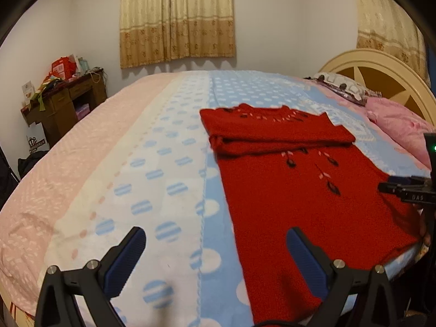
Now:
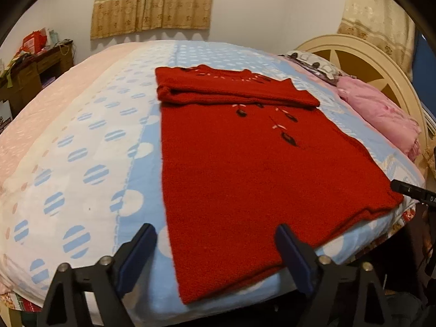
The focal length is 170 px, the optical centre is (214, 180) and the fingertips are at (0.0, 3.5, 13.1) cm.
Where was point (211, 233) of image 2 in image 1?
[279, 285]
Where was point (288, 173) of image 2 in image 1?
[336, 226]
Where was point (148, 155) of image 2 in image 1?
[216, 214]
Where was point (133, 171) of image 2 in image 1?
[206, 230]
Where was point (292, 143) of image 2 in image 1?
[337, 194]
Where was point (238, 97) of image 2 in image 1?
[284, 144]
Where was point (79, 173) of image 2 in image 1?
[149, 229]
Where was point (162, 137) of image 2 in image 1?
[226, 195]
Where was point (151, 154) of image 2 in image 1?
[219, 213]
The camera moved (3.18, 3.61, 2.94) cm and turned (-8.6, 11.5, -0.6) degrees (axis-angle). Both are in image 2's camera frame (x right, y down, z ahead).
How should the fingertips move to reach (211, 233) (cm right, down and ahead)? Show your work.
Match in image 1: (279, 285)
Lens distortion: too large to triangulate
Depth by eye: about 10.9 cm
Right of the camera = (x - centre x) * depth / focal length = (211 - 214) * 10.9 / 170 = -0.2 cm
Down from the camera = (y - centre y) * depth / focal length = (233 - 180) * 10.9 / 170 = 3.4 cm
From the fingertips = (right, down, depth) - fingertips = (-0.2, 3.4, 10.9) - (0.0, 3.5, 13.1) = (-0.2, -0.1, -2.2) cm
Between the fingers? yes
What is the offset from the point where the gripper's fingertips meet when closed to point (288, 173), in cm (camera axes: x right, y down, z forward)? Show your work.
Match in image 1: (336, 226)
Lens distortion: too large to triangulate
Depth by eye: about 16.1 cm
Right of the camera: about 7.6 cm
Down from the camera: about -0.7 cm
From the fingertips = (right, down, depth) - fingertips = (7.6, -0.7, 16.1) - (0.0, 3.5, 13.1) = (7.6, -4.2, 3.0) cm
Between the fingers? no
